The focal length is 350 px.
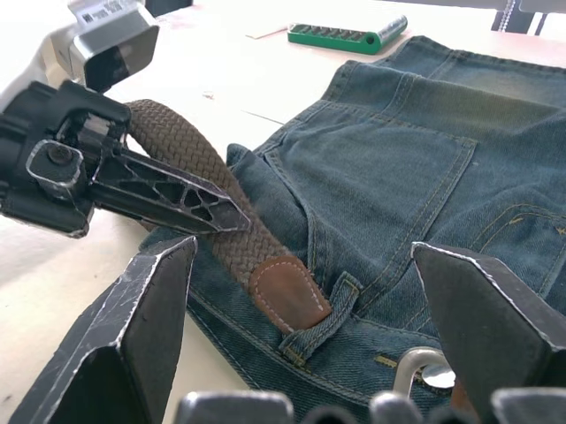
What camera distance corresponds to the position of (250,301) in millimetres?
175

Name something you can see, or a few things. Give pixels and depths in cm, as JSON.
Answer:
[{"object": "braided belt", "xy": [202, 157], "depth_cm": 17.8}]

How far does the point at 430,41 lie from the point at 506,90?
0.436 feet

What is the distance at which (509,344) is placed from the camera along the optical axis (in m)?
0.065

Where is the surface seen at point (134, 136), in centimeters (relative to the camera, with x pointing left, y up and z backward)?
(7.3, 3.7, -17.0)

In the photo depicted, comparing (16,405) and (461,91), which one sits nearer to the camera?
(16,405)

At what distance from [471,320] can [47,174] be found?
14.0 centimetres

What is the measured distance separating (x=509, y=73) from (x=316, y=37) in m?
0.251

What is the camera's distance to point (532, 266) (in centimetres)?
18.2

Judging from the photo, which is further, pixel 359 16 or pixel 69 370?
pixel 359 16

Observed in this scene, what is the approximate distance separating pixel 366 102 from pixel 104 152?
266 millimetres

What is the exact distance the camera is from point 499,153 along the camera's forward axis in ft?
0.853

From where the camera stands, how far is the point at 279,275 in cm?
16.4

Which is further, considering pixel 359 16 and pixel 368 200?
pixel 359 16

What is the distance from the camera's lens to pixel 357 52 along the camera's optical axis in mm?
464

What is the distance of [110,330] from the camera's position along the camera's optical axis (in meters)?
0.060

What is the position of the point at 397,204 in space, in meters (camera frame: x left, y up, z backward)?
(-0.075, 0.004, -0.228)

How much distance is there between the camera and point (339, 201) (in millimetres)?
237
